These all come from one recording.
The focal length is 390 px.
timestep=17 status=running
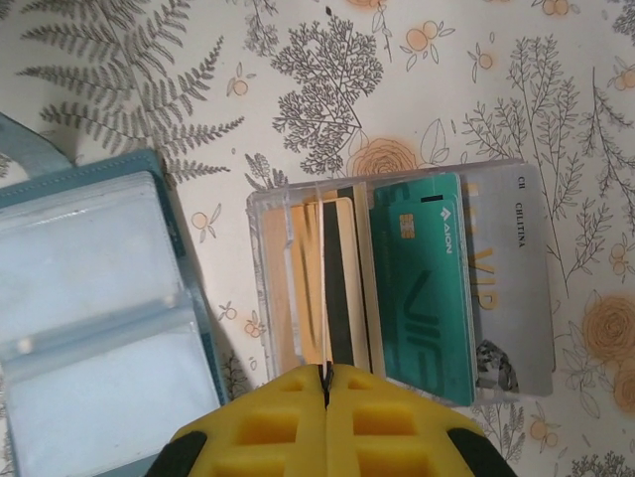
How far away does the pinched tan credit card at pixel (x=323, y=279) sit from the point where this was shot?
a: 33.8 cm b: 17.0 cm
b
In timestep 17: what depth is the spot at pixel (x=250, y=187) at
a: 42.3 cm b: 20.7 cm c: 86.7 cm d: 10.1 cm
b
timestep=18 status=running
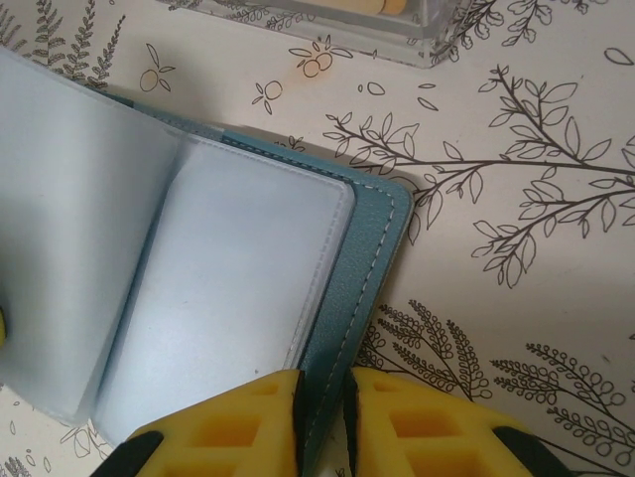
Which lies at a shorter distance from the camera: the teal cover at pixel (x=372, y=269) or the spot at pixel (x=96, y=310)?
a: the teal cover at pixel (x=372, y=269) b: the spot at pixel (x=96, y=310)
a
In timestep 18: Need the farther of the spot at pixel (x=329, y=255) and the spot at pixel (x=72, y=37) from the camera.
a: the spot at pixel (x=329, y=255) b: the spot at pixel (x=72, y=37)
b
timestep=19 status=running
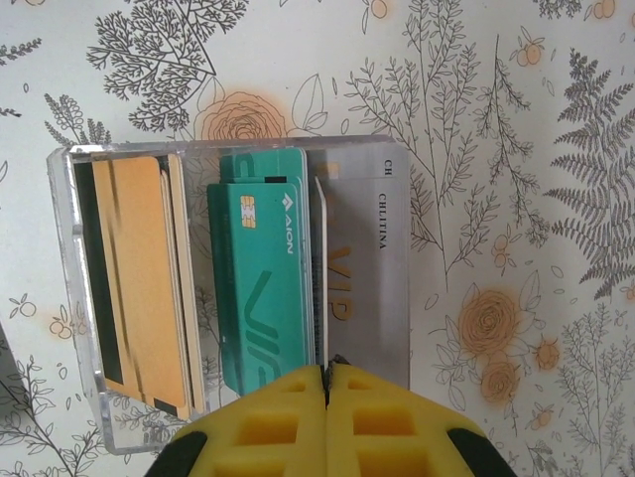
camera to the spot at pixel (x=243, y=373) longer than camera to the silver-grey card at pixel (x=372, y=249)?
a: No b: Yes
b
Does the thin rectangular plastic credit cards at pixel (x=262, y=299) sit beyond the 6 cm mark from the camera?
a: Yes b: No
a
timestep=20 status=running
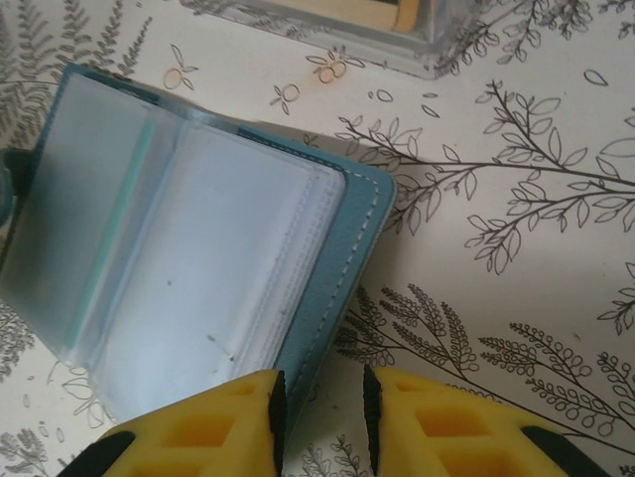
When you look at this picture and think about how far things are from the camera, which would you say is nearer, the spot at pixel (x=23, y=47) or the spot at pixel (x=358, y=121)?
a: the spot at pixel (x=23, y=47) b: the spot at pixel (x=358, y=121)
b
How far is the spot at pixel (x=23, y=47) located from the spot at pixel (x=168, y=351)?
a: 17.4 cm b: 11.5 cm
a
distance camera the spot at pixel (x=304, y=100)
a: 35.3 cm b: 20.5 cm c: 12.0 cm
c
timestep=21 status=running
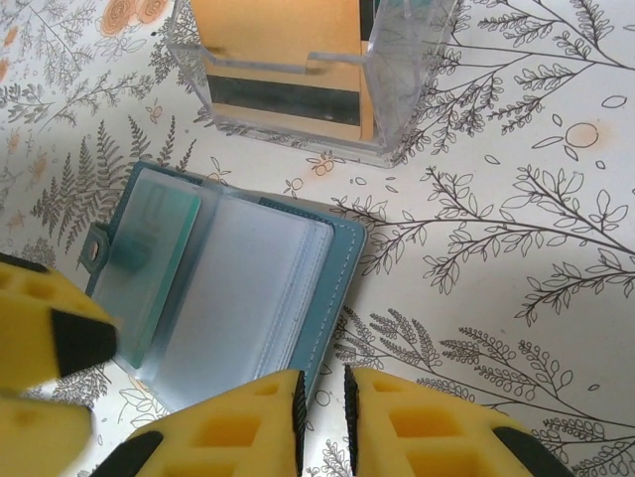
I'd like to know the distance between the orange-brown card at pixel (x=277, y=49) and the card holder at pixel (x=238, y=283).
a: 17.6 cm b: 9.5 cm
b
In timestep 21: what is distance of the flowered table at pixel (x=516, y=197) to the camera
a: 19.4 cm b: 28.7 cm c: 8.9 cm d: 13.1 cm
d
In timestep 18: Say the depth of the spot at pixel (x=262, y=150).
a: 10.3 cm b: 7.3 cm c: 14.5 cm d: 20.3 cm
a
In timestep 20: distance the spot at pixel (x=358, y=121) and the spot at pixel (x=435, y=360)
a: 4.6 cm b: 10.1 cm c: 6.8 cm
c
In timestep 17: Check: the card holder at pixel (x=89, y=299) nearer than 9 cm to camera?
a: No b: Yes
a
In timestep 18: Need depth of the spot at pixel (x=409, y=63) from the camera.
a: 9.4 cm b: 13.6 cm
a
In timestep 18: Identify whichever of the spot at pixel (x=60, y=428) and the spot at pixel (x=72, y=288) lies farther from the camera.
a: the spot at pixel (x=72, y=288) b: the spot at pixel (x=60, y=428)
b
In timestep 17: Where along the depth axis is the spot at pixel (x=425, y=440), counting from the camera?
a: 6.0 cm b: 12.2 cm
a
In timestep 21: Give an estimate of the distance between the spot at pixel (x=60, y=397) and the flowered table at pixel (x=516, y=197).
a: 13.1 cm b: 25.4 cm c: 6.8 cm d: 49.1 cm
b
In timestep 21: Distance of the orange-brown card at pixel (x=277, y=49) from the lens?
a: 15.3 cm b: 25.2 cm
a
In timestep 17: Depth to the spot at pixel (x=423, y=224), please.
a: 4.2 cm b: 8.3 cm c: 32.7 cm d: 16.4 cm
d
